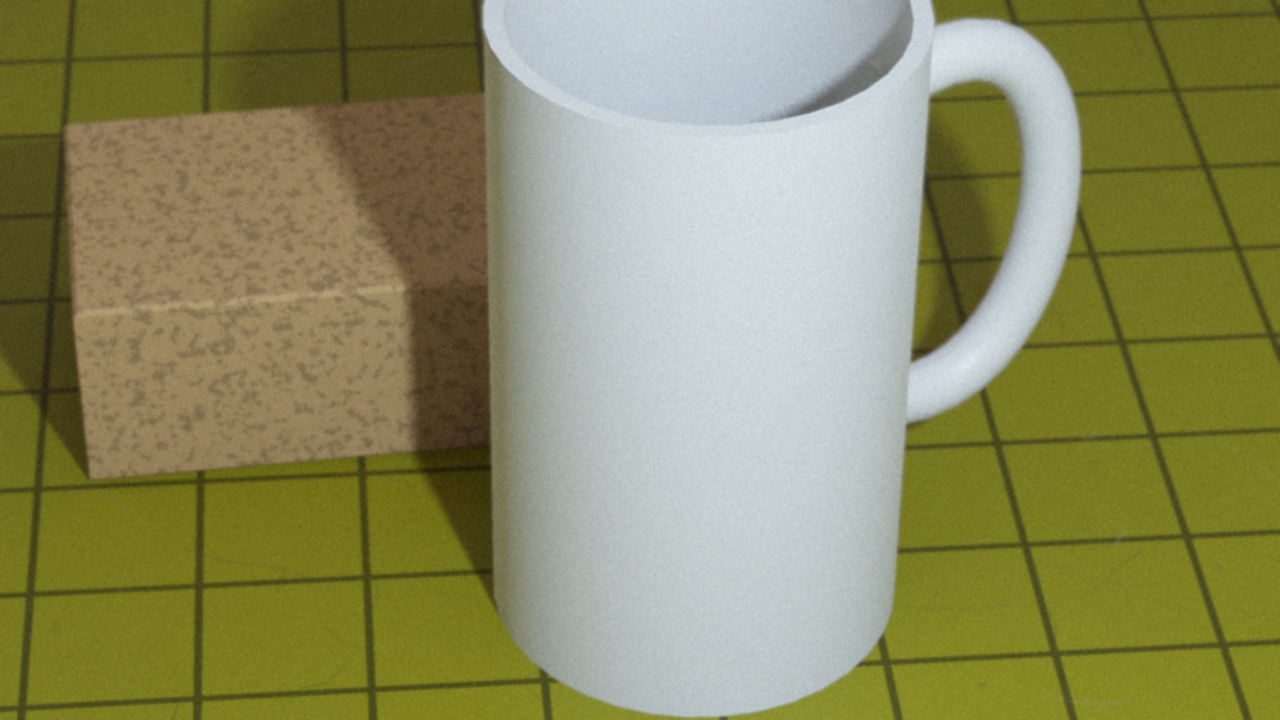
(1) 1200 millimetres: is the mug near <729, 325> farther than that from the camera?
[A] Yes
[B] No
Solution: B
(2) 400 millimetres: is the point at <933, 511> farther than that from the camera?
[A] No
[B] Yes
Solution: B
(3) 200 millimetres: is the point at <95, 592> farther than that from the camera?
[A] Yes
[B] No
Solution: A
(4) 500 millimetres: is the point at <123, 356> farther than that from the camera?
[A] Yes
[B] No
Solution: A
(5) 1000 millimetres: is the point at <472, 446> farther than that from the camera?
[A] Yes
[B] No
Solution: B
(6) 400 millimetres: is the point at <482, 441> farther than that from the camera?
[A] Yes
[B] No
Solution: A
